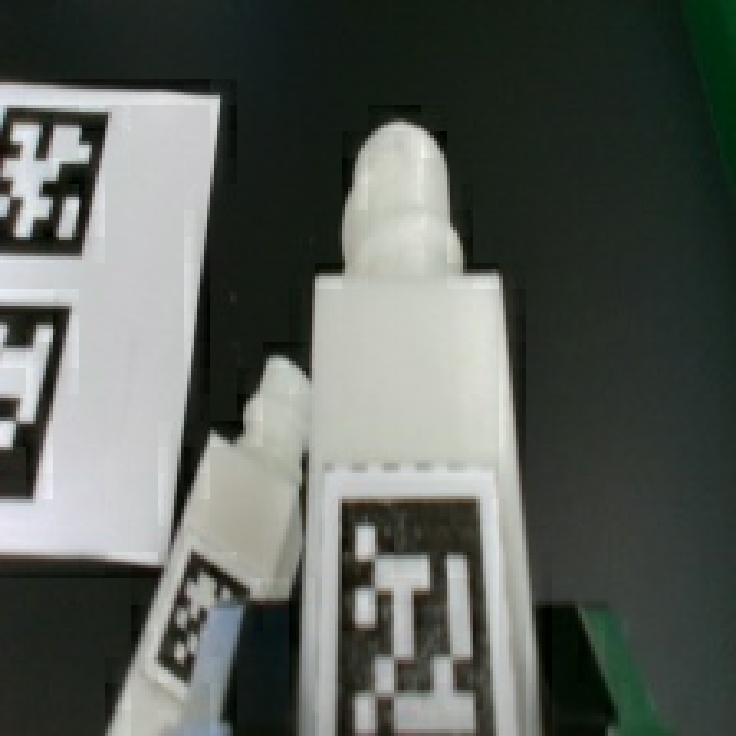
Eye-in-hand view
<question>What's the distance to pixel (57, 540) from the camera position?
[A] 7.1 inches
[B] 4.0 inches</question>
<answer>[A] 7.1 inches</answer>
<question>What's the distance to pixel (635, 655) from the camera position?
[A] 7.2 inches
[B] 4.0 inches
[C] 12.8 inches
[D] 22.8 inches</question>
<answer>[A] 7.2 inches</answer>
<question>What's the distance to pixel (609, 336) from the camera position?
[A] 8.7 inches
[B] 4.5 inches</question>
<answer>[A] 8.7 inches</answer>
